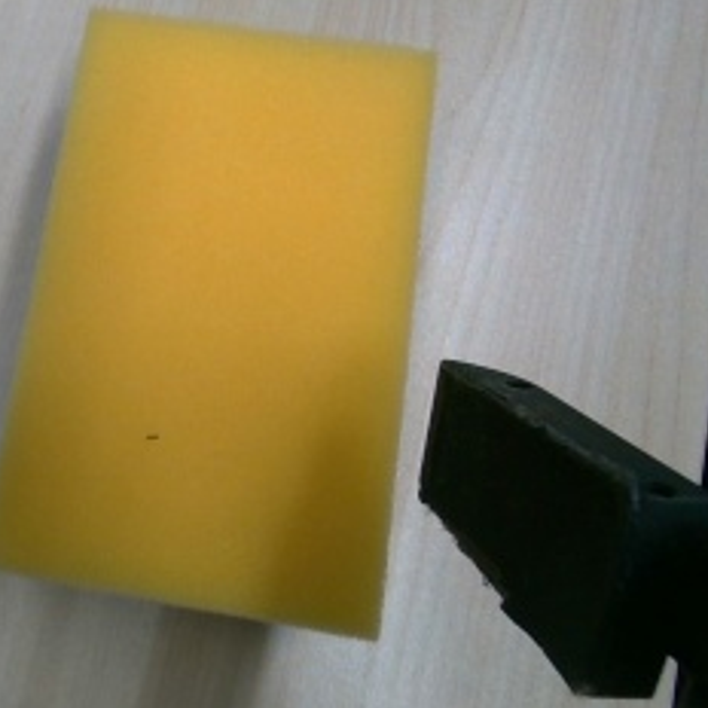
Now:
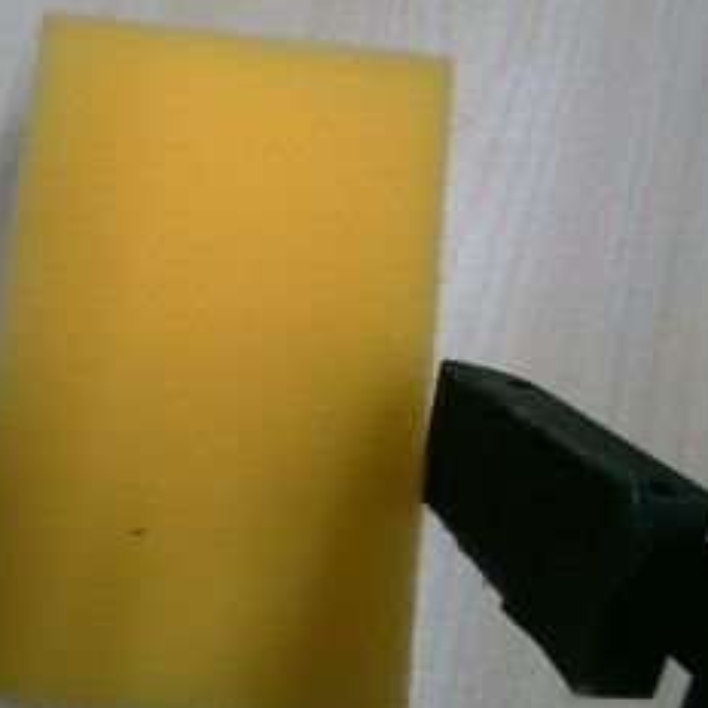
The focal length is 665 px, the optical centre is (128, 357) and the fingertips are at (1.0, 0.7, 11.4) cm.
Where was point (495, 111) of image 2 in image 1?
[479, 106]
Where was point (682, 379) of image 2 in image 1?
[647, 373]
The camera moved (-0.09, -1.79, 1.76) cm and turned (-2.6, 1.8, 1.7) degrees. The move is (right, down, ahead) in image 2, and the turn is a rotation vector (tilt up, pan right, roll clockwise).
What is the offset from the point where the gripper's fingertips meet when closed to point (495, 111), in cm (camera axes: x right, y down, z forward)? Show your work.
Same point in image 1: (479, 106)
Lens distortion: small
Corrected for the turn = (479, 106) rotated by (2.6, -1.8, -1.7) degrees = (451, 65)
Disparity in y = 65 - 111 = -46 px
Pixels from centre = 65 - 357 = -292 px
Depth = (focal length × move down - pixels from centre × move ahead) / disparity = (665 × (-1.79) - (-292) × 1.76) / (-46) = (-1190.35 - (-513.92)) / (-46) = -676.43 / (-46) = 14.7 cm
Right of the camera = (x - centre x) × depth / focal length = (495 - 128) × 14.7 / 665 = 8.1 cm
Down from the camera = (y - centre y) × depth / focal length = (111 - 357) × 14.7 / 665 = -5.4 cm
From the fingertips = (right, down, depth) - fingertips = (8.1, -5.4, 14.7) - (1.0, 0.7, 11.4) = (7.1, -6.1, 3.3) cm
Is that point where the fingertips would close? no
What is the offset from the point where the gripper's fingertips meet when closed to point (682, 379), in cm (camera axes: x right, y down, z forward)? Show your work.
Same point in image 1: (647, 373)
Lens distortion: small
Corrected for the turn = (647, 373) rotated by (2.6, -1.8, -1.7) degrees = (614, 328)
Disparity in x = 614 - 682 = -68 px
Pixels from centre = 614 - 128 = 486 px
Depth = (focal length × move right - pixels from centre × move ahead) / disparity = (665 × (-0.09) - 486 × 1.76) / (-68) = (-59.85 - 855.36) / (-68) = -915.21 / (-68) = 13.5 cm
Right of the camera ≈ 11.4 cm
Down from the camera ≈ 0.5 cm
From the fingertips = (right, down, depth) - fingertips = (11.4, 0.5, 13.5) - (1.0, 0.7, 11.4) = (10.4, -0.2, 2.1) cm
Is that point where the fingertips would close? no
